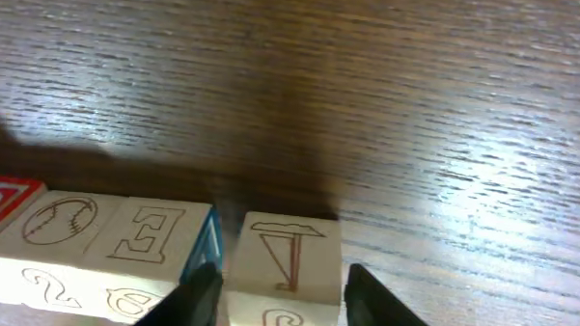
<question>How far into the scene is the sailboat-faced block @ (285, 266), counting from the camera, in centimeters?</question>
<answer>8.6 centimeters</answer>
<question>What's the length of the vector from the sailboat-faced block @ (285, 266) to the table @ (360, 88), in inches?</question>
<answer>2.0 inches</answer>
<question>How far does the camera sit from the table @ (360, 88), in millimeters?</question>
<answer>76 millimeters</answer>
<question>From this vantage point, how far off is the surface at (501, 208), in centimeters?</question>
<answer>9.3 centimeters</answer>
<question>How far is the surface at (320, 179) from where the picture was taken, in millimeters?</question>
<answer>94 millimeters</answer>
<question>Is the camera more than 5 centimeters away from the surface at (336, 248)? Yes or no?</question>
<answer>yes</answer>
